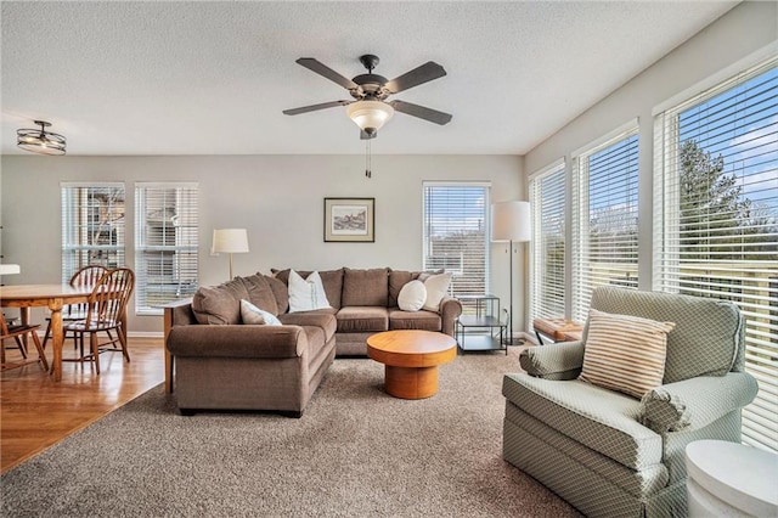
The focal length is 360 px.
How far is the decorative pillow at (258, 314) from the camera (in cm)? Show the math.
Endpoints: (239, 302), (282, 324)
Physical span ≈ 36.8 cm
Apparent span = √((282 - 239)² + (324 - 302)²) = 48 px
Distance = focal length · physical span / apparent span = 360 · 36.8 / 48 = 276.0 cm
